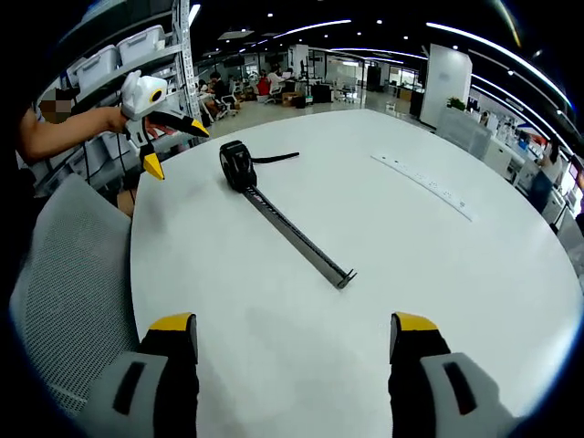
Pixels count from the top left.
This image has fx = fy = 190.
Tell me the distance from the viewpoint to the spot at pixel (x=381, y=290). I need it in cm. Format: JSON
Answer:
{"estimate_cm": 20.5}
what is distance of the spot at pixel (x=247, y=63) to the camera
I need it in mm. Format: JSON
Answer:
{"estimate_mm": 4113}
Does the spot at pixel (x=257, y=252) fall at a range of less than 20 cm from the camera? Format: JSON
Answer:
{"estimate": false}
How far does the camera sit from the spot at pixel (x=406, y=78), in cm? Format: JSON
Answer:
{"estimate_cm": 373.1}
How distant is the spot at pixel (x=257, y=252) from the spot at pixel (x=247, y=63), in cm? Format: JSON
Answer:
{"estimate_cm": 638.3}
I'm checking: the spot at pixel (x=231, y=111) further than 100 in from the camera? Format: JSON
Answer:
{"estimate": true}
